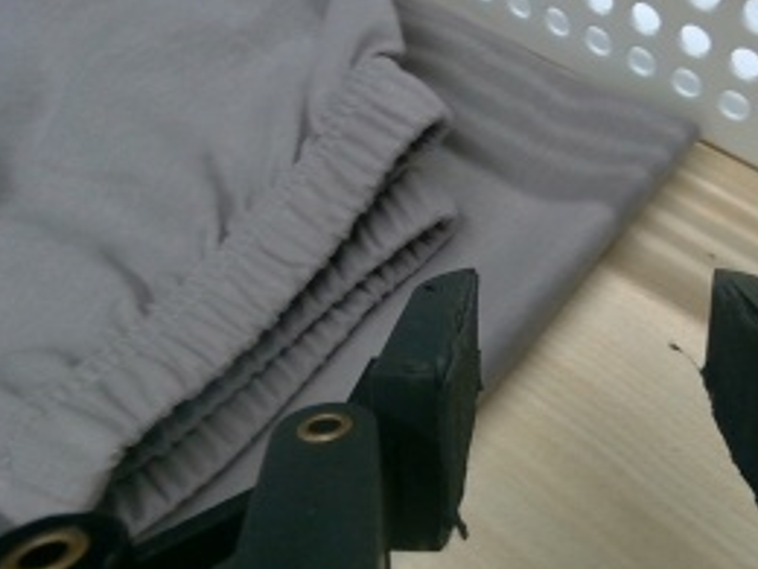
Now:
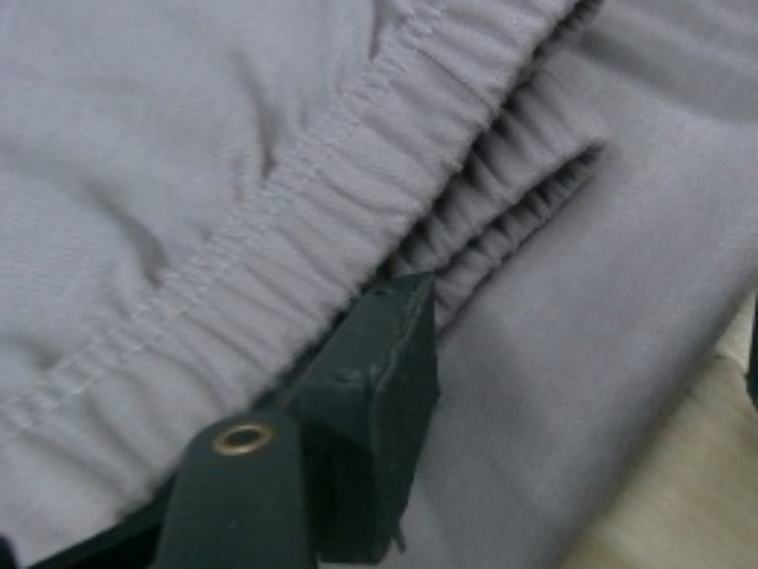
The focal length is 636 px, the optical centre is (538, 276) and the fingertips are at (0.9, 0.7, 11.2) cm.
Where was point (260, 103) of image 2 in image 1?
[220, 191]
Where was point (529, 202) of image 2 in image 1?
[401, 257]
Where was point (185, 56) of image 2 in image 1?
[170, 158]
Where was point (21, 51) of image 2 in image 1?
[53, 152]
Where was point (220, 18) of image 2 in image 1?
[195, 130]
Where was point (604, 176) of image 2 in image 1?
[458, 238]
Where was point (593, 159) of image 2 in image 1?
[446, 228]
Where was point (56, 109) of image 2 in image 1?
[78, 194]
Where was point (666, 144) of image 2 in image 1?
[502, 216]
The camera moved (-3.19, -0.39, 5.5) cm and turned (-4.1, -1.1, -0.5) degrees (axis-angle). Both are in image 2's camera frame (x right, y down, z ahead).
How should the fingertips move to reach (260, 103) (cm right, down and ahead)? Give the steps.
Same point in image 1: (220, 191)
Lens distortion: small
Corrected for the turn = (220, 191) rotated by (4.1, 1.1, 0.5) degrees = (232, 142)
Disparity in y = 142 - 103 = 39 px
Pixels from centre = 142 - 276 = -134 px
Depth = (focal length * move down - pixels from centre * move ahead) / disparity = (636 * (-0.39) - (-134) * 5.5) / 39 = (-248.04 - (-737)) / 39 = 488.96 / 39 = 12.5 cm
Right of the camera = (x - centre x) * depth / focal length = (260 - 538) * 12.5 / 636 = -5.5 cm
Down from the camera = (y - centre y) * depth / focal length = (103 - 276) * 12.5 / 636 = -3.4 cm
Offset = (right, down, depth) - fingertips = (-5.5, -3.4, 12.5) - (0.9, 0.7, 11.2) = (-6.4, -4.1, 1.3) cm
If I closed now, would that point be between the fingertips? no
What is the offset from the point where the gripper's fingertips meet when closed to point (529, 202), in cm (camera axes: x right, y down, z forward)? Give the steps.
Same point in image 1: (401, 257)
Lens distortion: small
Corrected for the turn = (401, 257) rotated by (4.1, 1.1, 0.5) degrees = (413, 210)
Disparity in x = 413 - 529 = -116 px
Pixels from centre = 413 - 538 = -125 px
Depth = (focal length * move right - pixels from centre * move ahead) / disparity = (636 * (-3.19) - (-125) * 5.5) / (-116) = (-2028.84 - (-687.5)) / (-116) = -1341.34 / (-116) = 11.6 cm
Right of the camera = (x - centre x) * depth / focal length = (529 - 538) * 11.6 / 636 = -0.2 cm
Down from the camera = (y - centre y) * depth / focal length = (202 - 276) * 11.6 / 636 = -1.3 cm
Offset = (right, down, depth) - fingertips = (-0.2, -1.3, 11.6) - (0.9, 0.7, 11.2) = (-1.1, -2.0, 0.4) cm
If I closed now, would that point be between the fingertips? maybe
